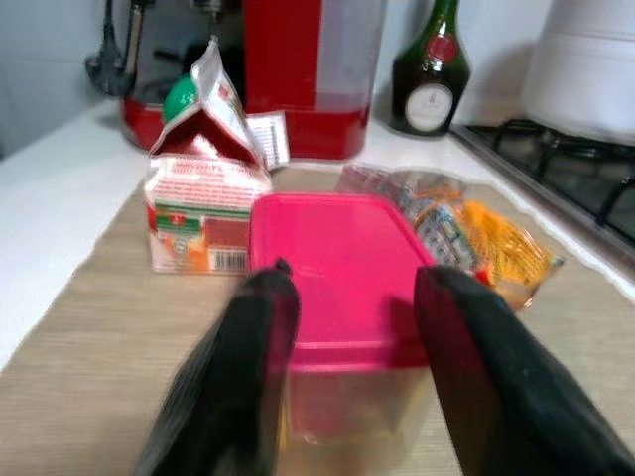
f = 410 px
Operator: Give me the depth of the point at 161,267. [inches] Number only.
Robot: 8.8
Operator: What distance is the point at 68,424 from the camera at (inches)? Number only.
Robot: 5.7
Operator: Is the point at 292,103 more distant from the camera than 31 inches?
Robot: no
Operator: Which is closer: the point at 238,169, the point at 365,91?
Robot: point at 238,169
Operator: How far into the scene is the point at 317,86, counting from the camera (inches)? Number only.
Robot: 15.0
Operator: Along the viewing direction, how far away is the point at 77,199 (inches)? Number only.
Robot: 11.7
